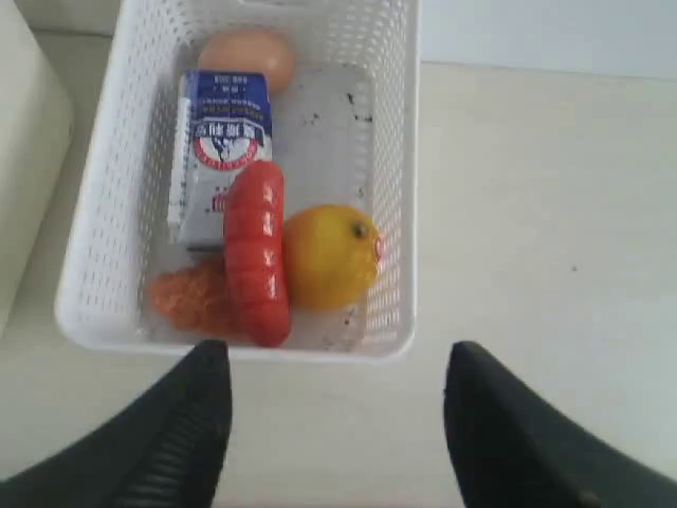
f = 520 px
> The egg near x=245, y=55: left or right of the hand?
Left
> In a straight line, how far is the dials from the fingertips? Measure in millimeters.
Not in frame
